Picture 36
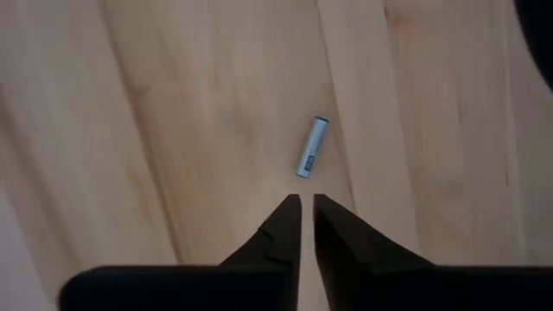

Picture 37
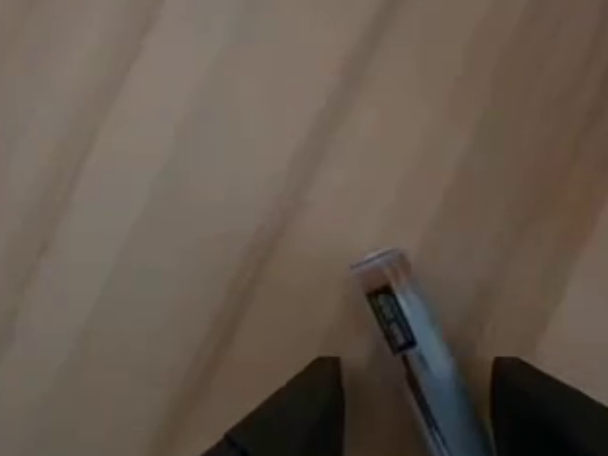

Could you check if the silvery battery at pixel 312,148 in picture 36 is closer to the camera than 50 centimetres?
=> Yes
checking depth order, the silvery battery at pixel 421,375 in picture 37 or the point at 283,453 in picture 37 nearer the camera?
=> The point at 283,453 in picture 37, it seems.
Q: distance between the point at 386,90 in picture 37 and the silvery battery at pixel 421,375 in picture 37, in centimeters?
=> Estimated: 4.7 centimetres.
